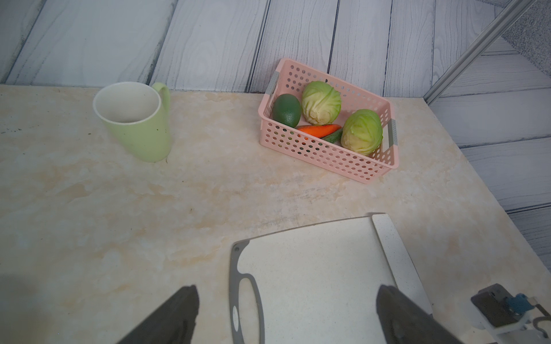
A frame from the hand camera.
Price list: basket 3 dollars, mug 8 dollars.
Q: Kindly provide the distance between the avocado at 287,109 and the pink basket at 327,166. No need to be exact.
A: 0.14 m
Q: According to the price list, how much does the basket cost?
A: The basket costs 3 dollars.
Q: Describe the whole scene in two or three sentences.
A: A light brown tabletop holds a pale green mug, a pink basket of vegetables and a white board with grey edging. Grey-white wood-look panels are behind the table. Dark gripper fingers show at the bottom edge of the view.
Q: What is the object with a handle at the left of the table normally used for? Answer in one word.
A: Drinking
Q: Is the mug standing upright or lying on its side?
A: Standing upright
